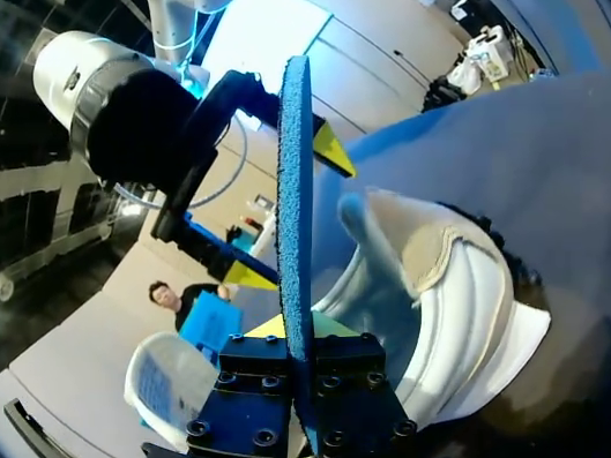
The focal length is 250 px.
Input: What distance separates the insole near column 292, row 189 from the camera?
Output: Approximately 6 centimetres.
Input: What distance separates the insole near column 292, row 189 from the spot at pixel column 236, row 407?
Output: Approximately 6 centimetres.
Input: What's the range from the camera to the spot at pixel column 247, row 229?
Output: Approximately 211 centimetres.
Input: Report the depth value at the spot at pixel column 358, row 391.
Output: Approximately 6 centimetres.
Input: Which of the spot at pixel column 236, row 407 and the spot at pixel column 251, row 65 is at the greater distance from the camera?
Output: The spot at pixel column 251, row 65.
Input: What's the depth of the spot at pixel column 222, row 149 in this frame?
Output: Approximately 208 centimetres.
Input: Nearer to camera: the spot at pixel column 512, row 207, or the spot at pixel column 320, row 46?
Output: The spot at pixel column 512, row 207.
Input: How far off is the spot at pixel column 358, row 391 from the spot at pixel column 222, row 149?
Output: Approximately 230 centimetres.
